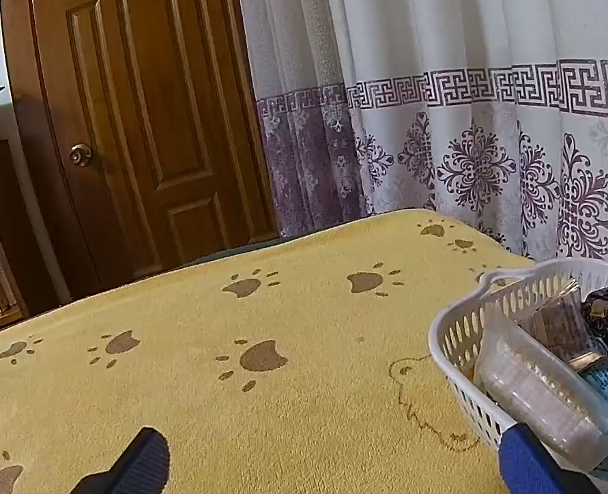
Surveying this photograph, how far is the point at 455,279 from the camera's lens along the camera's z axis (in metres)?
0.394

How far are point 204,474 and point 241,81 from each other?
125.2 centimetres

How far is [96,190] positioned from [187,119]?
37.4 cm

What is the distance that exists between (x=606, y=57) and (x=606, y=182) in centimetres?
11.0

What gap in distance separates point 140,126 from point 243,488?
4.110 ft

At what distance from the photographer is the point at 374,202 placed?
78.0 cm

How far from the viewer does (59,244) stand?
1.275 m

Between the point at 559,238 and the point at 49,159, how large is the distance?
4.589 feet

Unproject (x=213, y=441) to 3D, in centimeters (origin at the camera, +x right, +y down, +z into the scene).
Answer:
(-6.3, 12.8, 25.7)

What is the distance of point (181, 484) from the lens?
0.733 feet

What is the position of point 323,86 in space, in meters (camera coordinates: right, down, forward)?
(0.040, -0.381, 0.940)

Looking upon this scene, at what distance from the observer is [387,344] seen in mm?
320

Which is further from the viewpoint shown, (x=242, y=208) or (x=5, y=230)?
(x=242, y=208)

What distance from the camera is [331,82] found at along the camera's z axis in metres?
0.927

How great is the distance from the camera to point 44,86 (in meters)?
1.113

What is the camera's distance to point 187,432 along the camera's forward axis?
26.8 cm

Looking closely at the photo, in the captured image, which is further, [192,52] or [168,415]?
[192,52]

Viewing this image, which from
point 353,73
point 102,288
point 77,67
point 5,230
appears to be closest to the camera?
point 353,73

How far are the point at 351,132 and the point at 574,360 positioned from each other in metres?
0.851

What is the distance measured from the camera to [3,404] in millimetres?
322

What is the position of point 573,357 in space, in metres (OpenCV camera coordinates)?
(0.120, 0.045, 0.154)

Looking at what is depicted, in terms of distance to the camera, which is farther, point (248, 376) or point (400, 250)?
point (400, 250)

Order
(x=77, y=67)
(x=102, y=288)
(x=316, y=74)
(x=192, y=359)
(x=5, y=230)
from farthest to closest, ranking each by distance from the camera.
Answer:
1. (x=102, y=288)
2. (x=77, y=67)
3. (x=5, y=230)
4. (x=316, y=74)
5. (x=192, y=359)
